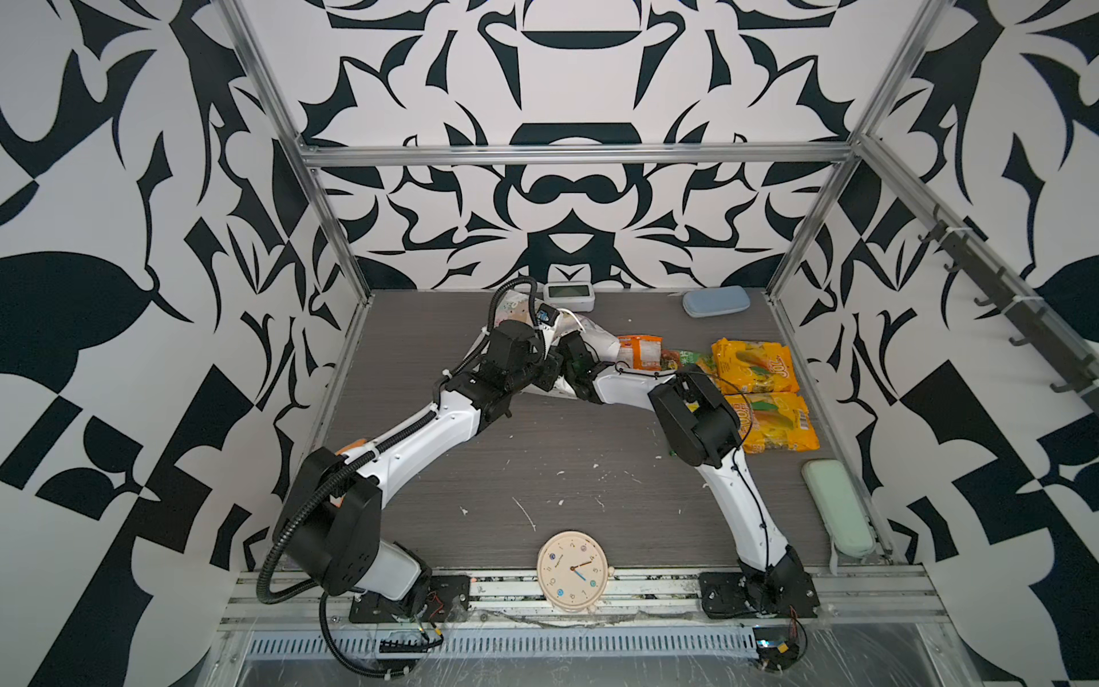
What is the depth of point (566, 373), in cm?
86.0
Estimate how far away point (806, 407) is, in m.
0.96
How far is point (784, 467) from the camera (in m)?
0.91
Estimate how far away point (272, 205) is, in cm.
88.7
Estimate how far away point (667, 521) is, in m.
0.84
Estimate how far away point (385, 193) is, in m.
1.04
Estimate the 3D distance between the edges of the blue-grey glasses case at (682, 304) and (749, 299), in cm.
18.6
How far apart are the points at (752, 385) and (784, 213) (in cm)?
45.7
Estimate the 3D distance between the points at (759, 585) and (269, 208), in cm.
111.6
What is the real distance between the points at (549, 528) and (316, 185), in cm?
91.1
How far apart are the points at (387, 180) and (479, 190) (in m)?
0.22
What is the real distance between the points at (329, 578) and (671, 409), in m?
0.46
